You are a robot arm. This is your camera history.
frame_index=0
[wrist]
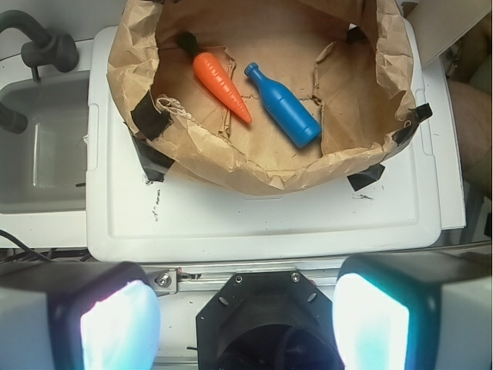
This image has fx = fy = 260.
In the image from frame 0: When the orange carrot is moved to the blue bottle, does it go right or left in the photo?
Right.

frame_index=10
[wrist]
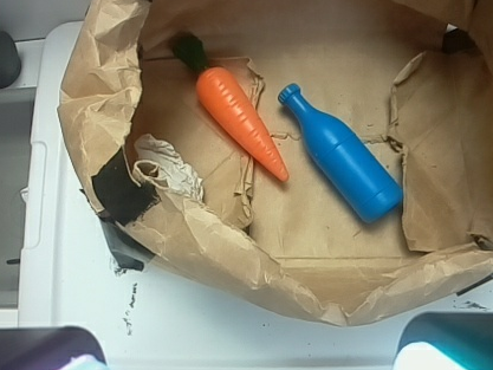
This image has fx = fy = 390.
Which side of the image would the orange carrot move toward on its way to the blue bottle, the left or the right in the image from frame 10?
Right.

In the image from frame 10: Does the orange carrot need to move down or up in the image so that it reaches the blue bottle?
Down.

